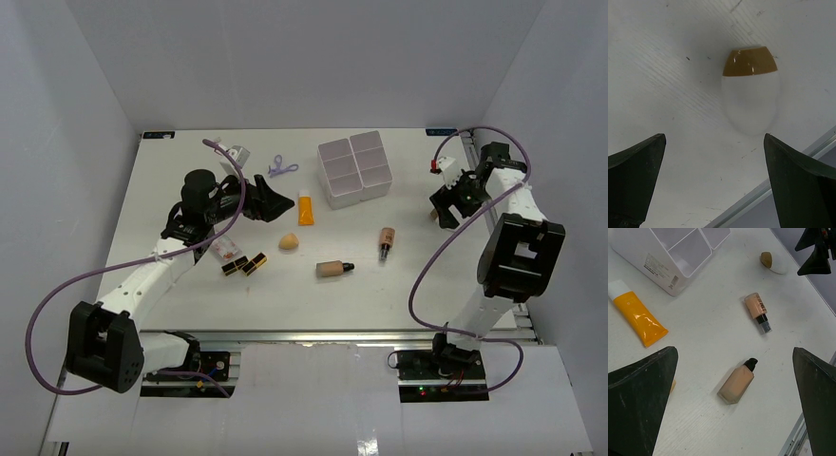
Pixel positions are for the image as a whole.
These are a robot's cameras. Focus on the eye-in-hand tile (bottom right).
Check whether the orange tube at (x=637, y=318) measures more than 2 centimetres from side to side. yes
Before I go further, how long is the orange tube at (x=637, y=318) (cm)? 12.0 centimetres end to end.
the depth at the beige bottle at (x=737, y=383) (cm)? Maybe 37.9 centimetres.
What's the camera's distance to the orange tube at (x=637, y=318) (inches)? Somewhere near 13.3 inches.
